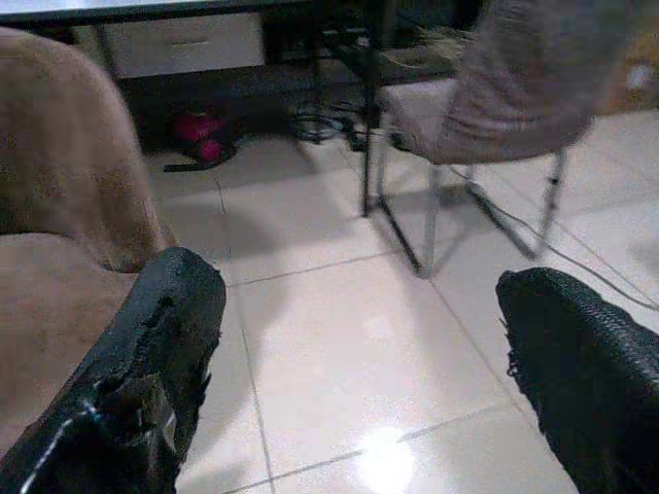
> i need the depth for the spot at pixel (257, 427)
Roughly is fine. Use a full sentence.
The camera sees the spot at pixel (257, 427) at a depth of 36 inches.
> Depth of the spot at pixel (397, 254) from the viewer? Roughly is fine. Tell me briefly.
The depth of the spot at pixel (397, 254) is 51 inches.
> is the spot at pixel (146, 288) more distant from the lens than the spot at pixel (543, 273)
No.
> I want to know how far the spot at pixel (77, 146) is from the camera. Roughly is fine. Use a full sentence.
The spot at pixel (77, 146) lies at roughly 26 inches from the camera.
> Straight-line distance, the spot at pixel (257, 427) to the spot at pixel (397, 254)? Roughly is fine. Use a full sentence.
The straight-line distance between the spot at pixel (257, 427) and the spot at pixel (397, 254) is 26 inches.
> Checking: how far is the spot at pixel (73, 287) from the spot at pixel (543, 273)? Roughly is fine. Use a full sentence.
The segment joining the spot at pixel (73, 287) and the spot at pixel (543, 273) has a length of 31 inches.
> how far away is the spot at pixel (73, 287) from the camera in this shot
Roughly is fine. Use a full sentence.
Along the camera's viewing axis, the spot at pixel (73, 287) is 28 inches out.
